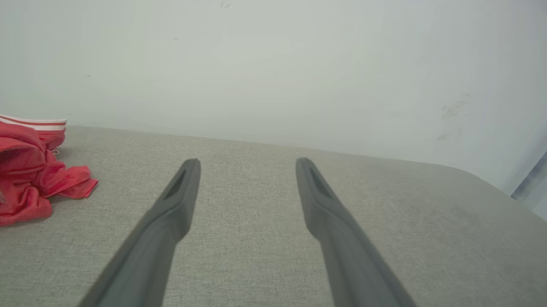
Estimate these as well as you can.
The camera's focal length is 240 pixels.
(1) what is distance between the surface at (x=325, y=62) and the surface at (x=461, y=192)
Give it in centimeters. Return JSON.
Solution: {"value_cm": 42.0}
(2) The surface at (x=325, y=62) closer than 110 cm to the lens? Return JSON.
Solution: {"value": true}
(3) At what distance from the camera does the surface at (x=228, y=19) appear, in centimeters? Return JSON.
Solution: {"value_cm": 54.9}
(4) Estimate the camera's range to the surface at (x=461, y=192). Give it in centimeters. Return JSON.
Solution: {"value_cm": 49.9}
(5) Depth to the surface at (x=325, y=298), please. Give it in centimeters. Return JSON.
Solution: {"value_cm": 23.4}
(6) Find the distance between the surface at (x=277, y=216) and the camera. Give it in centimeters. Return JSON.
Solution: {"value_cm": 31.1}
